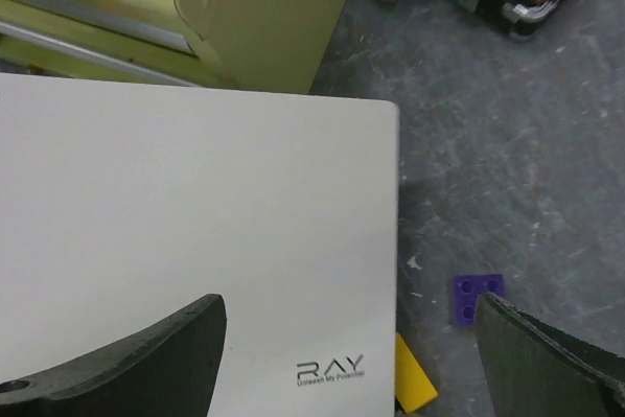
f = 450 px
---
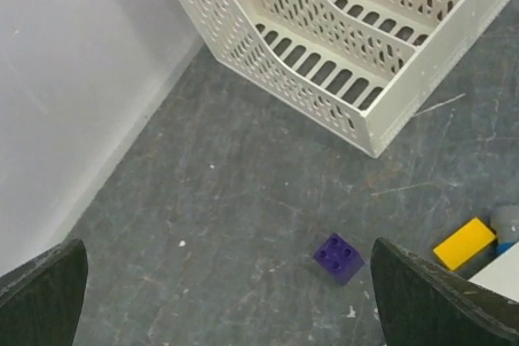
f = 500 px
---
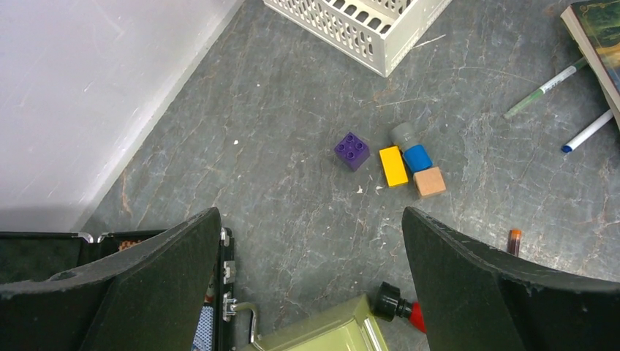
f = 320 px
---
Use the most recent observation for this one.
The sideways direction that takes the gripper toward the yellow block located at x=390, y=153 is right.
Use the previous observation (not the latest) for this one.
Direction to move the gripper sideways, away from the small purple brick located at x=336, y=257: left.
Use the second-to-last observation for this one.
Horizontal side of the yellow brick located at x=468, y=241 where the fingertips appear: left
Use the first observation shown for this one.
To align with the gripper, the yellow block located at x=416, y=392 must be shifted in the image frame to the left.
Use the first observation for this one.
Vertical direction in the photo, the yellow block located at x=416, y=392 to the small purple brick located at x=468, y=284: up.
